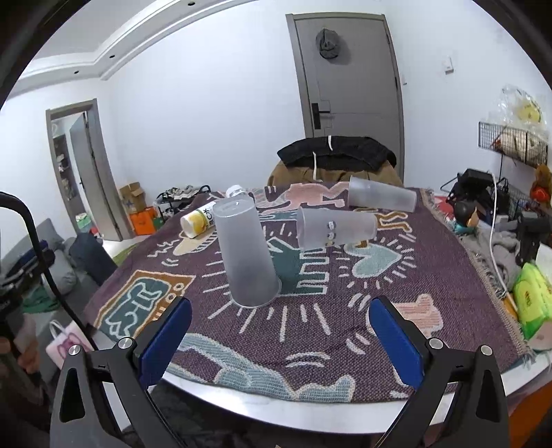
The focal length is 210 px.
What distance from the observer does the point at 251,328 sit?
0.898ft

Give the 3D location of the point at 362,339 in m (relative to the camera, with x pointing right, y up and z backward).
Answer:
(0.105, -0.129, -0.229)

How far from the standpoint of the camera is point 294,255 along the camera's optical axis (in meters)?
0.411

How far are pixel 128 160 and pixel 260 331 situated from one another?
2.874 meters

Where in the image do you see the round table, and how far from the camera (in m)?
(311, 410), 0.167 m

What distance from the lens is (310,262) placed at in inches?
15.19

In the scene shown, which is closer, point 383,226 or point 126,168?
point 383,226

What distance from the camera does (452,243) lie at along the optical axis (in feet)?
1.096

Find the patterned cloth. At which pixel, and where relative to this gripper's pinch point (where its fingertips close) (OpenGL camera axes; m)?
(345, 310), offset (0.092, -0.067, -0.146)

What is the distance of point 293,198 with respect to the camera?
0.660 metres

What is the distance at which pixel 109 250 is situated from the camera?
2322 mm

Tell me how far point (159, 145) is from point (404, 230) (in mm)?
2458

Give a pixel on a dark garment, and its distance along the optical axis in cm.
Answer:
(335,153), 80.7 cm

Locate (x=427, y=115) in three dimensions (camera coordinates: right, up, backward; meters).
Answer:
(0.991, 0.812, -0.985)

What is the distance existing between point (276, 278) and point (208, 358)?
0.162 meters

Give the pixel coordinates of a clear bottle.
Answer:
(236, 190)

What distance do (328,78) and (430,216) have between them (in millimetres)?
1587

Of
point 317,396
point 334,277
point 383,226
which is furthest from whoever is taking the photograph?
point 383,226

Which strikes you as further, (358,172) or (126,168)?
(126,168)

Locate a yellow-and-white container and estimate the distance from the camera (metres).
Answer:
(198, 221), 0.521 metres

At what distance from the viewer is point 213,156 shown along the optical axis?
1.950 meters

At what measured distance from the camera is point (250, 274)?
0.952 ft
